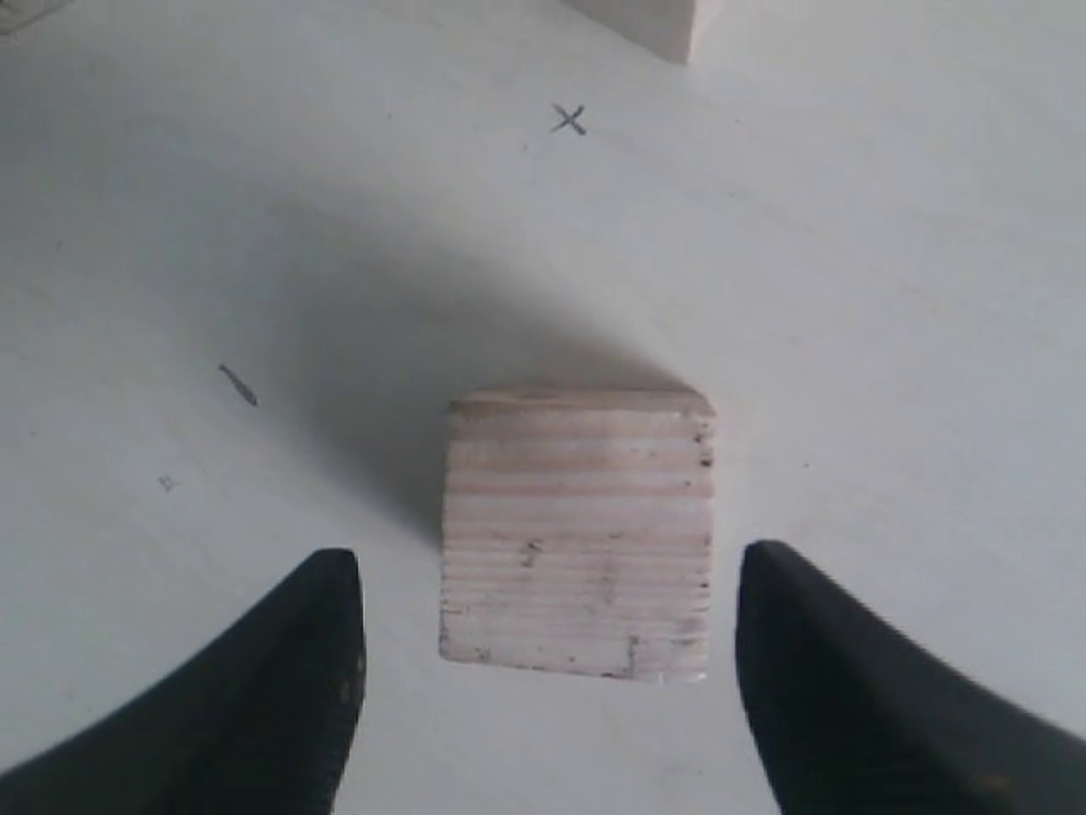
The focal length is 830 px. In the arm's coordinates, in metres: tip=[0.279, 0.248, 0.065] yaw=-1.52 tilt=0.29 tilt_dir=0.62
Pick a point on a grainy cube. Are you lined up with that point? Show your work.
Grainy cube: at (579, 491)
Going straight down, the gripper lands at: (577, 537)
Error right in the picture ~ 0.000 m
Error up in the picture ~ 0.008 m
Picture right, in the arm's axes = (cos(yaw), sin(yaw)) = (cos(-1.52), sin(-1.52)) = (0.051, -0.999)
Picture up, in the arm's axes = (-sin(yaw), cos(yaw)) = (0.999, 0.051)
Move = error right * picture right + error up * picture up = 0.000 * (0.051, -0.999) + 0.008 * (0.999, 0.051) = (0.008, 0.000) m
Target = tip + move = (0.279, 0.248) + (0.008, 0.000) = (0.287, 0.248) m
Length of the move = sqrt(0.008**2 + 0.000**2) = 0.008 m
Lined up (within 0.02 m)? 0.008 < 0.02, so yes
